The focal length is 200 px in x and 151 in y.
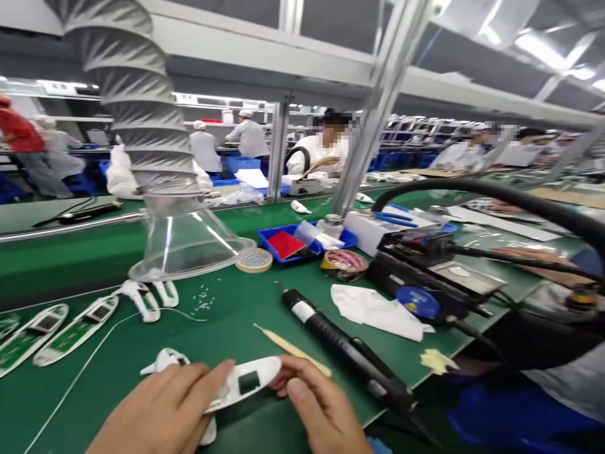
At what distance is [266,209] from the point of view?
2.849 ft

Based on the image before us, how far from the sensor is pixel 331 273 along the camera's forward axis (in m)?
0.435

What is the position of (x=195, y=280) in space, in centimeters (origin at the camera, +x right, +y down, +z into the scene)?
(-21.1, 14.3, 35.4)

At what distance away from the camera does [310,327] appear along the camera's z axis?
0.311 m

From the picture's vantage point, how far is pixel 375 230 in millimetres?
518

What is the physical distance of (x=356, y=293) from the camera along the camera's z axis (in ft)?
1.306

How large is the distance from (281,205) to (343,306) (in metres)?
0.691

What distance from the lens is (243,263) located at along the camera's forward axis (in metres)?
0.415

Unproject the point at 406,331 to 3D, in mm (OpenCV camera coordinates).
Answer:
(153, 213, 350)

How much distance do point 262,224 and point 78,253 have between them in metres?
0.659

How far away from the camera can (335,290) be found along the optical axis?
396 mm

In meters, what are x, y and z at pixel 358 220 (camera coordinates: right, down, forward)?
(0.131, -0.021, 0.538)

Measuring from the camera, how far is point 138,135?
17.2 cm

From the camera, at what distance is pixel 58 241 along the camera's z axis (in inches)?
12.08
